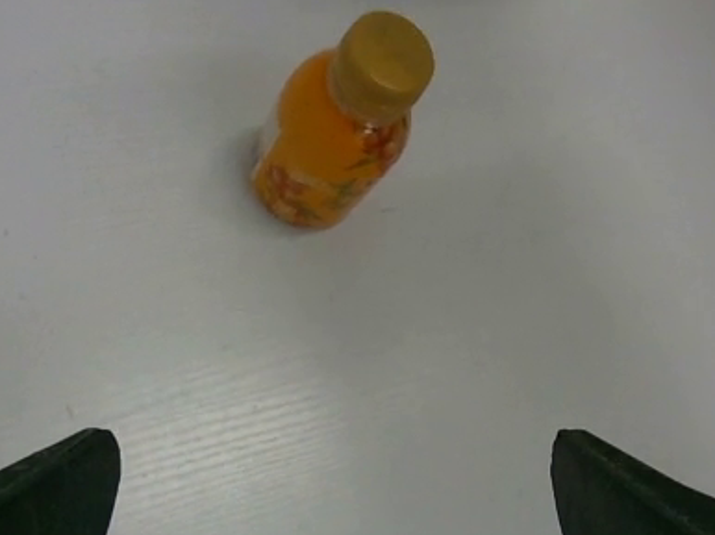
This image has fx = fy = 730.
finger-to-orange bottle at (319, 143) gap:
8 in
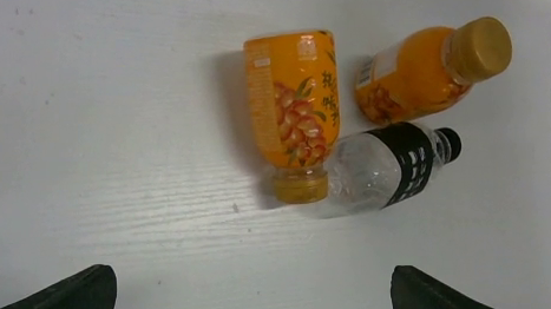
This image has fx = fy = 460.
finger-to-tan cap at (481, 48) gap:
10 in
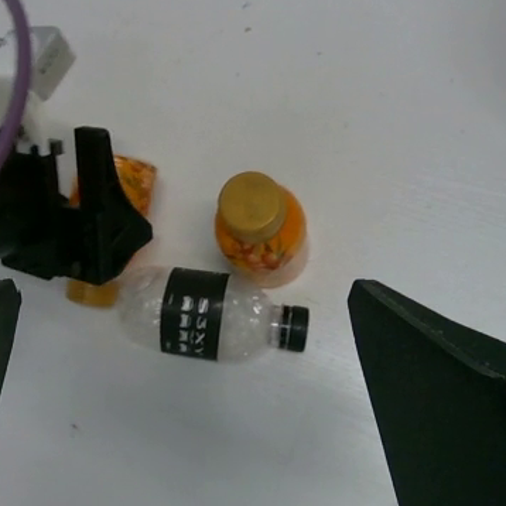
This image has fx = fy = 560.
finger-to-upright orange bottle at (256, 233) gap:
7 in
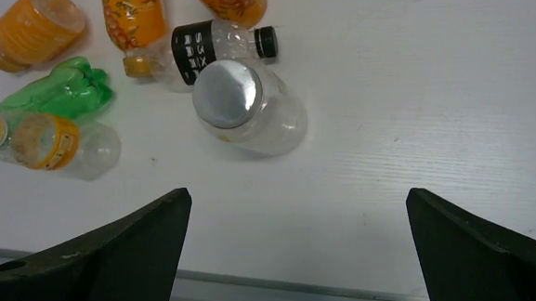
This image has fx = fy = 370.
finger-to-speckled label at (130, 6) gap:
13 in
